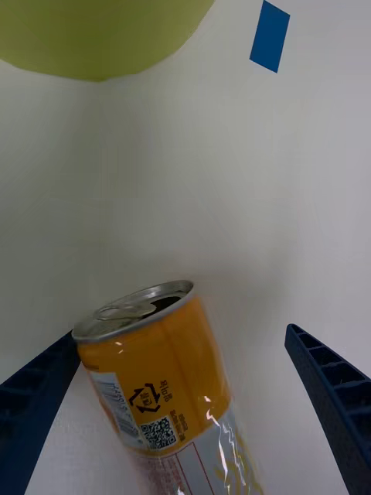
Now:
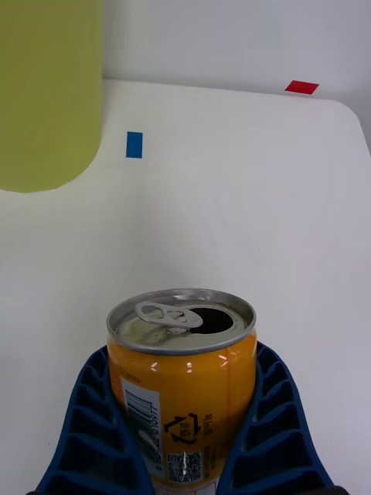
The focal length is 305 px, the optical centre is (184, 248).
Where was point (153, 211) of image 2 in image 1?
[272, 190]
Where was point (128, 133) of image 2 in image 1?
[264, 6]
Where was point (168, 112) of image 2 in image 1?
out of view
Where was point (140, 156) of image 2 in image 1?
[274, 65]
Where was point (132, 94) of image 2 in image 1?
out of view
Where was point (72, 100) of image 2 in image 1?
out of view
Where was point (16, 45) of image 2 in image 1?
out of view
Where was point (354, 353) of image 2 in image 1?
out of view
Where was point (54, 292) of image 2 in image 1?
[57, 319]
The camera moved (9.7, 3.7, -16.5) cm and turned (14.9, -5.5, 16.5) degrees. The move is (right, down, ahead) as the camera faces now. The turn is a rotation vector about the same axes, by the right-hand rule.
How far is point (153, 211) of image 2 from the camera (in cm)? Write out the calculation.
Match in image 1: (272, 190)
Lens distortion: small
Without the rotation = (272, 190) rotated by (-14.9, 5.5, -16.5) degrees = (293, 242)
Disparity in x = 293 - 153 = 140 px
Pixels from centre = 293 - 184 = 109 px
Depth = (focal length · move right - pixels from centre · move ahead) / disparity = (305 · 9.7 - 109 · (-16.5)) / 140 = (2958.5 - (-1798.5)) / 140 = 4757 / 140 = 34.0 cm
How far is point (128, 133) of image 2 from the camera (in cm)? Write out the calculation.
Match in image 1: (264, 6)
Lens distortion: small
Without the rotation = (264, 6) rotated by (-14.9, 5.5, -16.5) degrees = (228, 98)
Disparity in x = 228 - 128 = 100 px
Pixels from centre = 228 - 184 = 44 px
Depth = (focal length · move right - pixels from centre · move ahead) / disparity = (305 · 9.7 - 44 · (-16.5)) / 100 = (2958.5 - (-726)) / 100 = 3684.5 / 100 = 36.8 cm
